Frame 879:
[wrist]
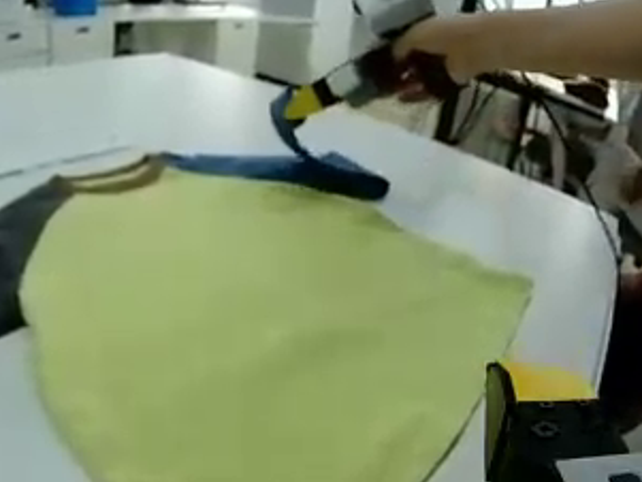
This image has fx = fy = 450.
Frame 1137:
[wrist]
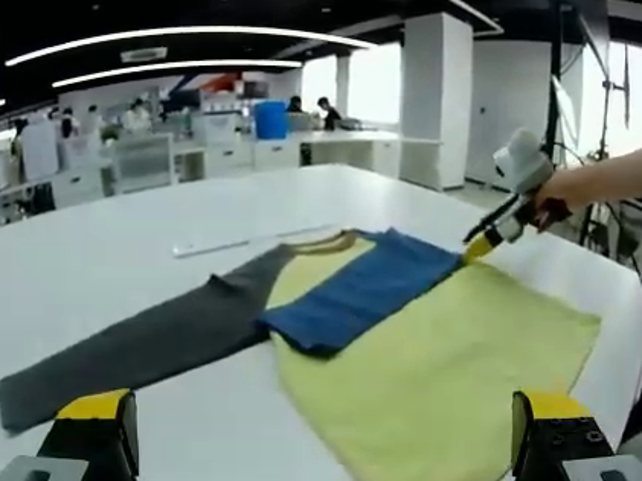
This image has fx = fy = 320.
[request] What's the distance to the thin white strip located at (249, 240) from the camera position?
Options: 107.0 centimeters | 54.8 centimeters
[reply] 54.8 centimeters
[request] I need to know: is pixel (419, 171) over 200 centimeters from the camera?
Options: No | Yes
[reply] Yes
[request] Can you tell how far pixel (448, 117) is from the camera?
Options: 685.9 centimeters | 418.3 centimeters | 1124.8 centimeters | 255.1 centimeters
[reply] 418.3 centimeters
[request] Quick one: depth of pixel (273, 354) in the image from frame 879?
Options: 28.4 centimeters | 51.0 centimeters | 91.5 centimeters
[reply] 28.4 centimeters
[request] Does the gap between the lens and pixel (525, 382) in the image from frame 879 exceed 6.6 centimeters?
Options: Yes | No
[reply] Yes
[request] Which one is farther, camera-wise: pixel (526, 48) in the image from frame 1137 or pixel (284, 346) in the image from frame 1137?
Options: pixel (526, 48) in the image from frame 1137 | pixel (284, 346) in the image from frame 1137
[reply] pixel (526, 48) in the image from frame 1137
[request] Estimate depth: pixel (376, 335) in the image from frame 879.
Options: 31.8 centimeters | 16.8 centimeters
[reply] 31.8 centimeters
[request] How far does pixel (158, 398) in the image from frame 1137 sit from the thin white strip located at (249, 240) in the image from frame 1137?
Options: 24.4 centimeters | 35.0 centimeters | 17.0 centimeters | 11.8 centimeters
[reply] 35.0 centimeters
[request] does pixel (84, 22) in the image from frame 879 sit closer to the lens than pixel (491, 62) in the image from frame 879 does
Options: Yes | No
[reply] No
